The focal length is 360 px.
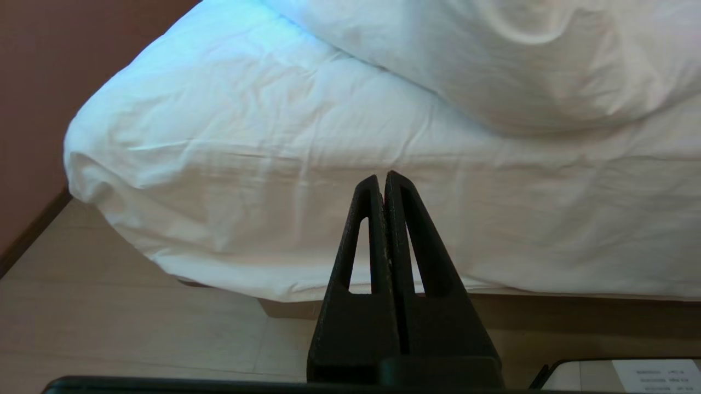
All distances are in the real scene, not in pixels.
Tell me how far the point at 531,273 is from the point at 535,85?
27.5cm

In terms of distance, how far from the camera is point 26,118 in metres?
1.12

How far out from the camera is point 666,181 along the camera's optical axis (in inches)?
14.11

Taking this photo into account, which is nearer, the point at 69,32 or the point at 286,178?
the point at 286,178

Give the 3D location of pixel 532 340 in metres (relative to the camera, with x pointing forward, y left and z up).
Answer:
(0.735, -0.376, -0.283)

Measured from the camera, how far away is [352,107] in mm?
413

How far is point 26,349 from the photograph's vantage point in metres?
0.89

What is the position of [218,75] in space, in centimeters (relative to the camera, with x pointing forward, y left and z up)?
(49.0, 17.9, 17.4)

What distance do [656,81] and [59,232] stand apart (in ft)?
4.78

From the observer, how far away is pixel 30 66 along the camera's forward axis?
3.704 feet

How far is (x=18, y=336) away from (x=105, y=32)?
1.12m

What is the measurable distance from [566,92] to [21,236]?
4.764ft

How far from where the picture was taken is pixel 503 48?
26.3 cm

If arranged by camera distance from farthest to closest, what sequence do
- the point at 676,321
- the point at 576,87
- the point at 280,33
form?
the point at 676,321
the point at 280,33
the point at 576,87

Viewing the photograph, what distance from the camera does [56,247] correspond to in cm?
109.6

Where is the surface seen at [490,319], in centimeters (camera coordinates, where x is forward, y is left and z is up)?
(77.6, -30.6, -25.2)

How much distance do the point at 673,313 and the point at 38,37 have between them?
1860 millimetres

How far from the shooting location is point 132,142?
1.564 ft

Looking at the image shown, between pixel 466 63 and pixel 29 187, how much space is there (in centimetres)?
138.6

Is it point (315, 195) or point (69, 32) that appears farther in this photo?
point (69, 32)

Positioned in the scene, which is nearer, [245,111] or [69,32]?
[245,111]

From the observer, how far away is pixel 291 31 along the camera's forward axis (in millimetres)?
563

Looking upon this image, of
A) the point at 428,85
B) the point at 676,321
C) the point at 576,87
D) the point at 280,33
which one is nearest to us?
the point at 576,87
